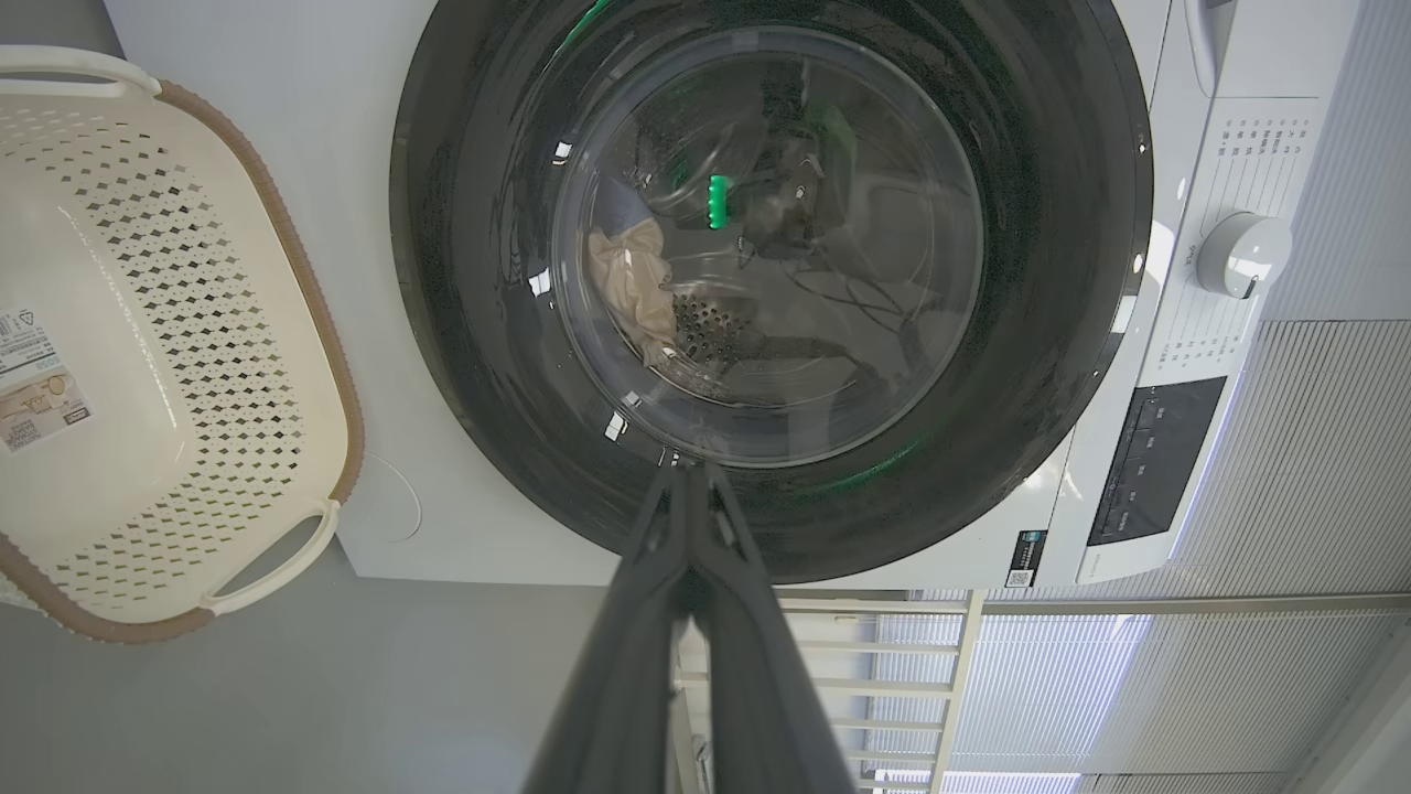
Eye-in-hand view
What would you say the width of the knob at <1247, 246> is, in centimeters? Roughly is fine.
roughly 5 cm
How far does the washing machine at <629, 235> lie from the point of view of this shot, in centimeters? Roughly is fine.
The depth is 45 cm.
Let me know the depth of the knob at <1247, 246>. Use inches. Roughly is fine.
Close to 12 in.
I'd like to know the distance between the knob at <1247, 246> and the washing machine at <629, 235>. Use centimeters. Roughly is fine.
About 42 cm apart.
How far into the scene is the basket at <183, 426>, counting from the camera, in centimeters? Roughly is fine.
41 cm or so.
